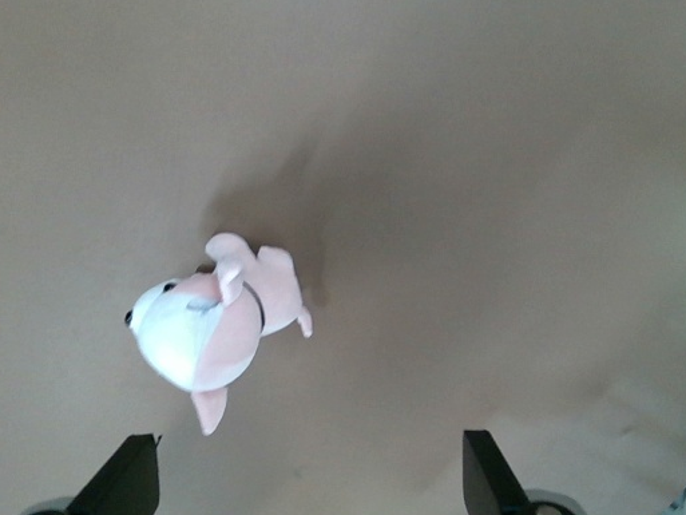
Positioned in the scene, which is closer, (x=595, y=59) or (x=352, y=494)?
(x=595, y=59)

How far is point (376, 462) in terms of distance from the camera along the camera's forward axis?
28.53 inches

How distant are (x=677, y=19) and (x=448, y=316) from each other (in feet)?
1.260

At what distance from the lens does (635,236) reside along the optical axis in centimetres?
59.1

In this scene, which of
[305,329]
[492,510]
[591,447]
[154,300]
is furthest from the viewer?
[591,447]

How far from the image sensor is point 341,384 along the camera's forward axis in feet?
2.179

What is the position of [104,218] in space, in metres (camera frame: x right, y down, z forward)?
(-0.256, -0.042, 0.555)

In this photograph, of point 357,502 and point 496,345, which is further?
point 357,502

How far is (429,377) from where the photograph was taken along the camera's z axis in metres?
0.665

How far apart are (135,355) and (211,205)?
0.222 metres

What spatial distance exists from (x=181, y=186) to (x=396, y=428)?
0.420 m

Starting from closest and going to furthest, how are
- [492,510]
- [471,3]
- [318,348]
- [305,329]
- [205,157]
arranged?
[492,510]
[471,3]
[205,157]
[305,329]
[318,348]

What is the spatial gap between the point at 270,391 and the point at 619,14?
56.8 cm

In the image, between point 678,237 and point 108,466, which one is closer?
point 108,466

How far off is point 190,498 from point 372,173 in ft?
1.755

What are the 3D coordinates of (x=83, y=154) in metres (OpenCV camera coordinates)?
(-0.265, -0.105, 0.524)

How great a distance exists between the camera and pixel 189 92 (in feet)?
1.651

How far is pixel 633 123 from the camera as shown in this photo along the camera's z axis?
535 mm

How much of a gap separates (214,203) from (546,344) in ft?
1.436

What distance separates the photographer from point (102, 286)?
1.933ft

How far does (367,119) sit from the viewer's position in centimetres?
52.2

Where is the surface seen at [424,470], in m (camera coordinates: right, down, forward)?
(0.116, 0.302, 0.735)

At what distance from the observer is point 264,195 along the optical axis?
0.551 meters
